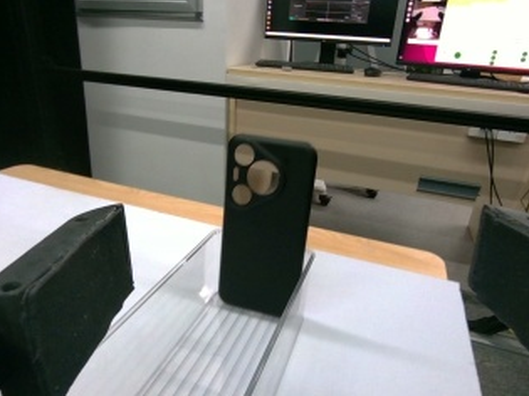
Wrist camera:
[INFO] the black soft phone case grip opening: 7.4cm
[INFO] depth to the black soft phone case: 30.0cm
